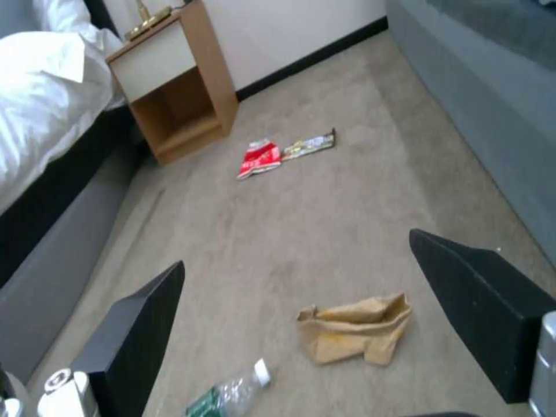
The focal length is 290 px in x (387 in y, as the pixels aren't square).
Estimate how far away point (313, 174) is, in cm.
85.9
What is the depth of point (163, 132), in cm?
147.9
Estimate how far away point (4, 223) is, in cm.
80.9
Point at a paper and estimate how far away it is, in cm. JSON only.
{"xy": [353, 330], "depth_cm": 46.0}
